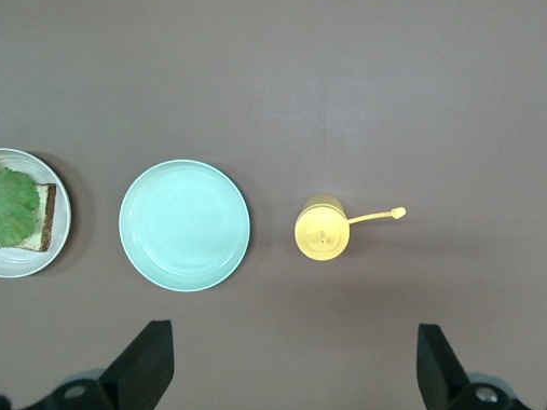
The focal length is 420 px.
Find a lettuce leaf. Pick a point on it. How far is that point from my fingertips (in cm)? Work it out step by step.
Where the fingertips would meet: pixel (298, 334), depth: about 16.4 cm
Lettuce leaf: pixel (8, 195), depth: about 61.9 cm
Ahead = object depth - fingertip depth = 61.9 - 16.4 = 45.5 cm
Right of the fingertips: about -46.5 cm
Down from the fingertips: about -3.9 cm
Distance = sqrt(ahead^2 + right^2 + down^2) = sqrt(45.5^2 + (-46.5)^2 + (-3.9)^2) = 65.2 cm
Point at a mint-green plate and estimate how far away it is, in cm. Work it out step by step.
Location: (183, 212)
Edges: (119, 225), (249, 225)
Size in pixels = 249 - 119 = 130 px
Real size: about 19.7 cm
Distance = focal length * real size / size in pixels = 420 * 19.7 / 130 = 63.6 cm
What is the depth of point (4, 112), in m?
0.646
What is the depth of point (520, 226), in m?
0.621
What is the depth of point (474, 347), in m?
0.637
